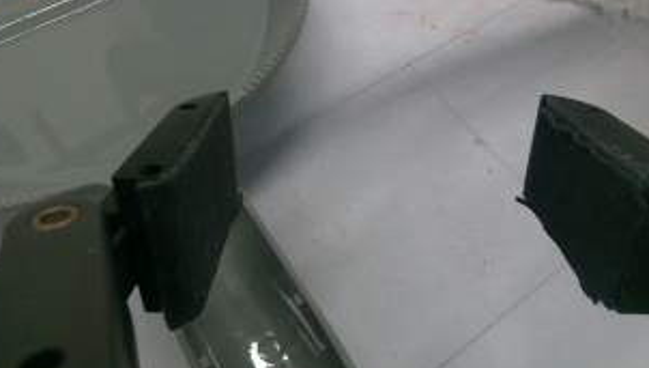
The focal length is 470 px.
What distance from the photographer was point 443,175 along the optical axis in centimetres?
16.1

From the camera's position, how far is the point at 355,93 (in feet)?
0.587

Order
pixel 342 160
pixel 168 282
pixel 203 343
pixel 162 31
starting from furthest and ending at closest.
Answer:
pixel 162 31
pixel 342 160
pixel 203 343
pixel 168 282

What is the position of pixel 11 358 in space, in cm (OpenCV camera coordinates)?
(-3.5, 1.9, 5.5)

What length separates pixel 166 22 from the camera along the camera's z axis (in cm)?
19.8

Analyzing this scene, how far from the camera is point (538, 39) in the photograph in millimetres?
186

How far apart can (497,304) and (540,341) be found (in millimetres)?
16

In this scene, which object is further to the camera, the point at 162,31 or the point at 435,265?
the point at 162,31

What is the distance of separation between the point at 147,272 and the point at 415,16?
15.9cm

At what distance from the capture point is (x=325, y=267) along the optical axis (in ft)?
0.490

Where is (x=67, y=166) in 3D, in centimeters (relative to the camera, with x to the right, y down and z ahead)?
(-9.0, -0.6, 17.0)

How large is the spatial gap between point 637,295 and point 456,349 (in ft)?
0.217

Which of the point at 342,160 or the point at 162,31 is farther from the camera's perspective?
the point at 162,31

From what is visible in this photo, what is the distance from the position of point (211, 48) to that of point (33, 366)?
156 mm

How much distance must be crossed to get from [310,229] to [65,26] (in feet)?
0.453

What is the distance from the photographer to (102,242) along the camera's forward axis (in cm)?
7.1

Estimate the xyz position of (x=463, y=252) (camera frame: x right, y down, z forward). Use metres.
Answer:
(0.045, 0.022, 0.149)

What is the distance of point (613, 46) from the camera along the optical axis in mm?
183

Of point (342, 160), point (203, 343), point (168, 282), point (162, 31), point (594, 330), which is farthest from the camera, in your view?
point (162, 31)

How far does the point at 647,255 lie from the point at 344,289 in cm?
8.8

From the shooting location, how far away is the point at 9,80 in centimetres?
18.8

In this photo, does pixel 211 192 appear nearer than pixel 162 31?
Yes

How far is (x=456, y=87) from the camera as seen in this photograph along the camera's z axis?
17.8cm
